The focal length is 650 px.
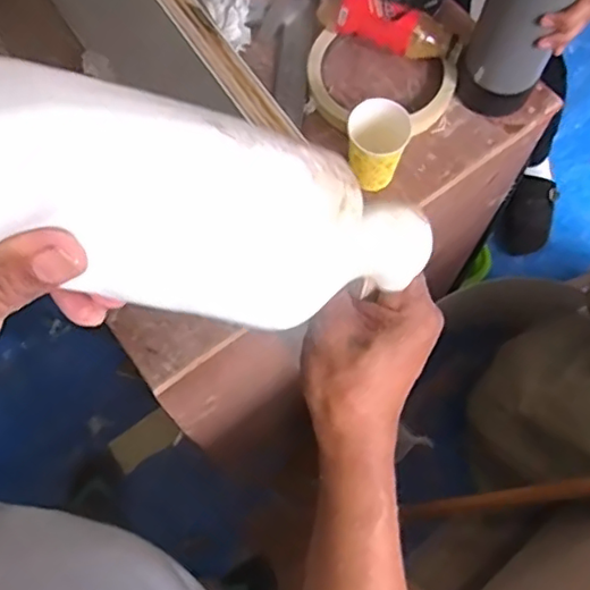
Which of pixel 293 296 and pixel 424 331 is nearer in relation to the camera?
pixel 293 296

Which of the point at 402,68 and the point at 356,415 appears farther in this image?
the point at 402,68

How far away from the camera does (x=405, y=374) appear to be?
36.5cm

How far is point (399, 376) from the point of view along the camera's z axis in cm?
36.2

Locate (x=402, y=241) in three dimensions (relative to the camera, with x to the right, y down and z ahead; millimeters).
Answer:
(47, -24, 285)

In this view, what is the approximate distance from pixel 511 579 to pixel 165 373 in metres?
0.789

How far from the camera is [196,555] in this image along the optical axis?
4.456ft

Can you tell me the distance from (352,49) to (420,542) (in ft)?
3.165

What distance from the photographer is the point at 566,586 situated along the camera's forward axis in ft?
2.979

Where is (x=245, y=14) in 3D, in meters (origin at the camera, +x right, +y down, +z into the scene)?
(-0.064, -0.364, 0.837)

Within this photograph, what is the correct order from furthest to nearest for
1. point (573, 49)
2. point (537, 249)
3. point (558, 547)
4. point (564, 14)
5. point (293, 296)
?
point (573, 49), point (537, 249), point (558, 547), point (564, 14), point (293, 296)

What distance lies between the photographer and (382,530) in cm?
35.4

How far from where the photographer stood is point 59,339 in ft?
5.021

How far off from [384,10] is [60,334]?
1.095m

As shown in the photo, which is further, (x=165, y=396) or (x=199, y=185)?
(x=165, y=396)

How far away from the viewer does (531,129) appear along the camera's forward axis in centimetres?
82.4

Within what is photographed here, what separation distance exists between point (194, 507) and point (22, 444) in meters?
0.429

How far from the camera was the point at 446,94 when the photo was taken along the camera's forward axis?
799 mm

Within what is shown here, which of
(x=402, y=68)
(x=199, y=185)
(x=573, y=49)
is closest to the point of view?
(x=199, y=185)

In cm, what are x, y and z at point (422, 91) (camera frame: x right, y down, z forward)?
(15.8, -25.3, 80.6)

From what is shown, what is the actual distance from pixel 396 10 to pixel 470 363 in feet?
2.760

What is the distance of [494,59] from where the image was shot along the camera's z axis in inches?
28.47

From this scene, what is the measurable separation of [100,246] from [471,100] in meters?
0.665
